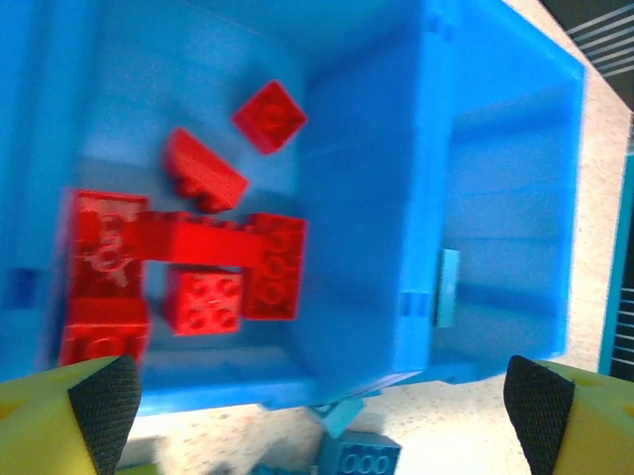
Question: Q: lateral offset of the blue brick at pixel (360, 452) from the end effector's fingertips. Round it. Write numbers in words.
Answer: three centimetres to the right

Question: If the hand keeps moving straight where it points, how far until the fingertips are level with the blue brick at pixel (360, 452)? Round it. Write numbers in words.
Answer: eleven centimetres

